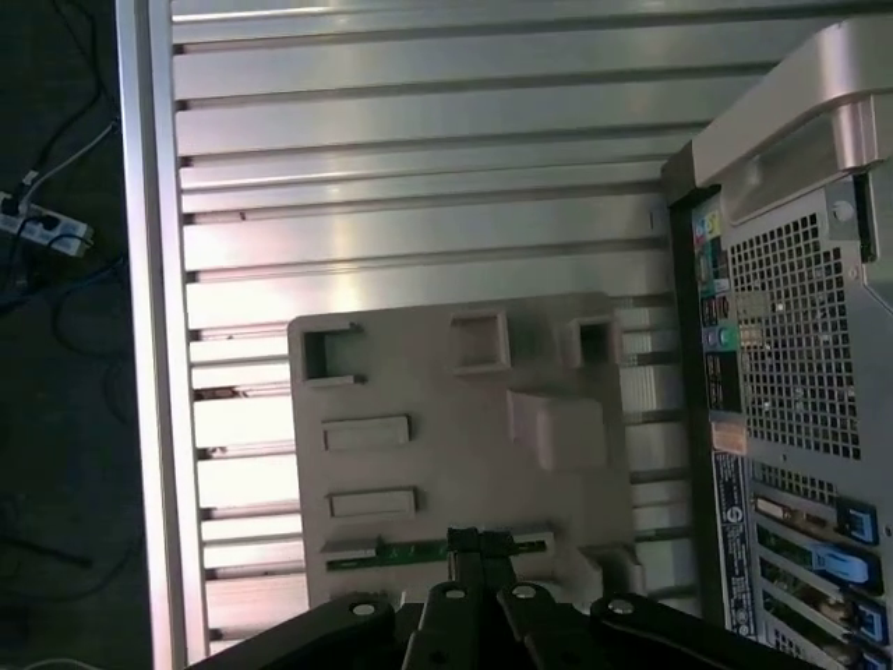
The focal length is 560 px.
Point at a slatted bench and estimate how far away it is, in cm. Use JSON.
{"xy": [419, 155], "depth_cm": 37.7}
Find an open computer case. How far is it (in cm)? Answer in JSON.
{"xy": [796, 279], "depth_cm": 26.8}
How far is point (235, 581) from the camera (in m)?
0.364
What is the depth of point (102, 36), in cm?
123.0
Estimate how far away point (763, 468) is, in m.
0.334
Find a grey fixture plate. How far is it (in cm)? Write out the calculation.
Position in the image: (448, 462)
Edge pixels: (297, 474), (625, 446)
Apparent size = sqrt((625 - 297)^2 + (474 - 446)^2) = 329 px
Real size ≈ 21.7 cm
Distance from the camera = focal length * real size / apparent size = 560 * 21.7 / 329 = 36.9 cm
